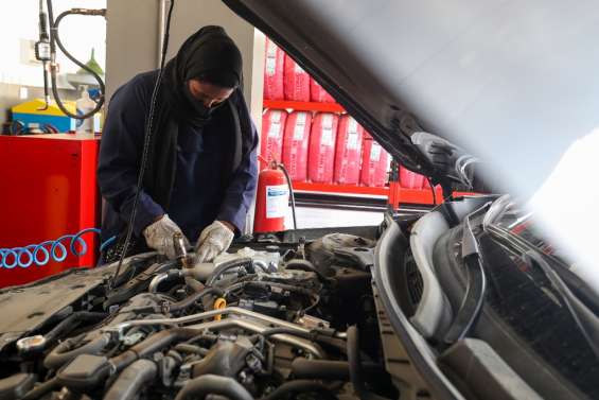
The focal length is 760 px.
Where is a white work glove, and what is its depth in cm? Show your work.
Pixel: (163, 237)
Endpoints: (155, 222), (174, 258)
Size in pixels = sqrt((174 - 155)**2 + (258 - 222)**2) = 41 px
Actual size ~ 14.7 cm
Depth = focal length * actual size / size in pixels = 760 * 14.7 / 41 = 272.5 cm
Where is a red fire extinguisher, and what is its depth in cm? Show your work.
Pixel: (271, 200)
Endpoints: (268, 231), (275, 161)
Size in pixels = sqrt((275 - 268)**2 + (231 - 161)**2) = 70 px
Actual size ~ 33.8 cm
Depth = focal length * actual size / size in pixels = 760 * 33.8 / 70 = 367.0 cm
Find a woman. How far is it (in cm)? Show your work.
Pixel: (180, 152)
Endpoints: (155, 249), (214, 27)
Size in pixels = sqrt((214 - 155)**2 + (249 - 27)**2) = 230 px
Actual size ~ 86.7 cm
Depth = focal length * actual size / size in pixels = 760 * 86.7 / 230 = 286.5 cm
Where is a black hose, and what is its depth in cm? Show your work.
Pixel: (328, 368)
Endpoints: (292, 368), (381, 369)
Size in pixels = sqrt((381 - 292)**2 + (369 - 368)**2) = 89 px
Actual size ~ 21.6 cm
Depth = focal length * actual size / size in pixels = 760 * 21.6 / 89 = 184.4 cm
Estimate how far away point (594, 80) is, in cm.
236.6
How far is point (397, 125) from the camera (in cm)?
249.1
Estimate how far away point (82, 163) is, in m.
3.427
